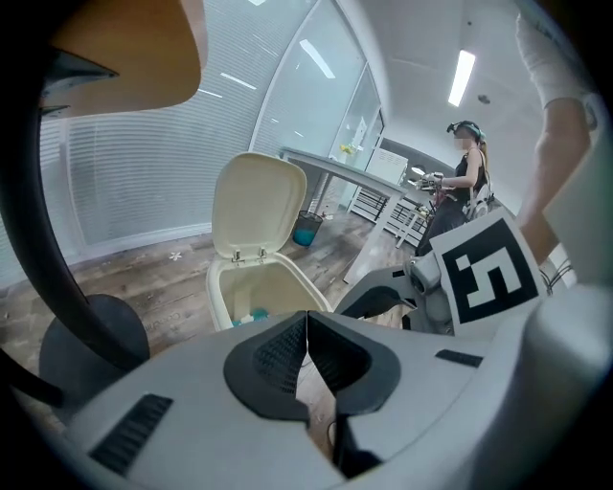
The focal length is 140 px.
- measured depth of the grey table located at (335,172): 93.0 cm
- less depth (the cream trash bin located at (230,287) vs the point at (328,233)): the cream trash bin located at (230,287)
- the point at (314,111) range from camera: 110.2 cm
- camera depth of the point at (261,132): 88.3 cm
